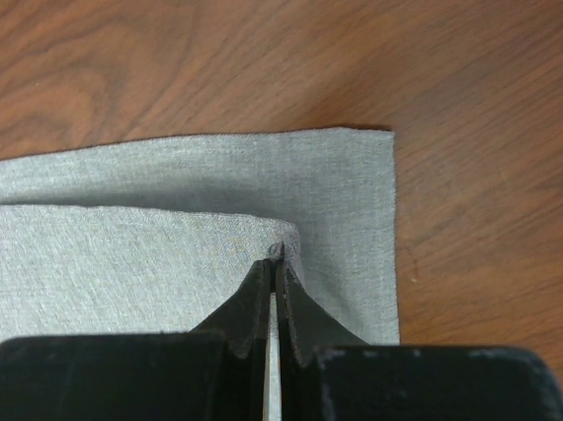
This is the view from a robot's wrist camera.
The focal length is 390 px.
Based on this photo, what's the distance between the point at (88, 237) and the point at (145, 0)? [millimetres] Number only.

130

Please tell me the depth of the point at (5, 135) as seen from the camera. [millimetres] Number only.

209

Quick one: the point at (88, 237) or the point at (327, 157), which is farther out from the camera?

point at (88, 237)

